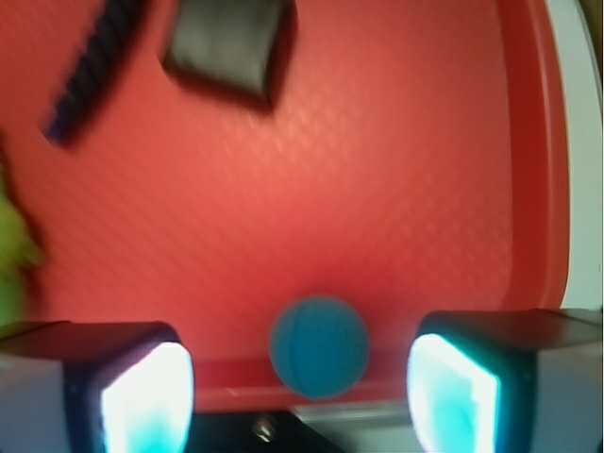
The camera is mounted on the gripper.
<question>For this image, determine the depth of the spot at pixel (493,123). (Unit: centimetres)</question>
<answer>13.4</answer>
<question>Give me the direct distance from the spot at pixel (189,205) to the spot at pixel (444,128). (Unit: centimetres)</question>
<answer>11.9</answer>
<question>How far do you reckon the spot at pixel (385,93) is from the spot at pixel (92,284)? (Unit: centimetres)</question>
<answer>16.1</answer>
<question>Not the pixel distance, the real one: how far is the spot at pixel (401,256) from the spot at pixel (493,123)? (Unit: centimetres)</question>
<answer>7.3</answer>
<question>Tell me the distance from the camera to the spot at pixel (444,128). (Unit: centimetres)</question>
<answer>13.5</answer>
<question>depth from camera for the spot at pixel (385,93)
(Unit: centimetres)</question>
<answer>13.3</answer>
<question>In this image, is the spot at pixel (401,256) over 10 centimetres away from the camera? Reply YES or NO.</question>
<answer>YES</answer>
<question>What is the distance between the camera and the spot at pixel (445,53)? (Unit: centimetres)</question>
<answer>13.1</answer>
